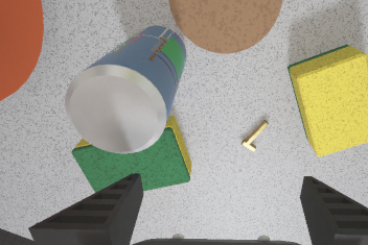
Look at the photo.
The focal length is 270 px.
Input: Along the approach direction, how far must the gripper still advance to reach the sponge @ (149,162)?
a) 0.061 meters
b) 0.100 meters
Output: b
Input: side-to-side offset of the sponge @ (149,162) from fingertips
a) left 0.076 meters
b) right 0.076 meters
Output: a
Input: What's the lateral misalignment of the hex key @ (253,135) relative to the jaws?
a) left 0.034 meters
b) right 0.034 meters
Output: b
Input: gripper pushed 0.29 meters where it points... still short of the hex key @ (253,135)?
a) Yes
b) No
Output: b
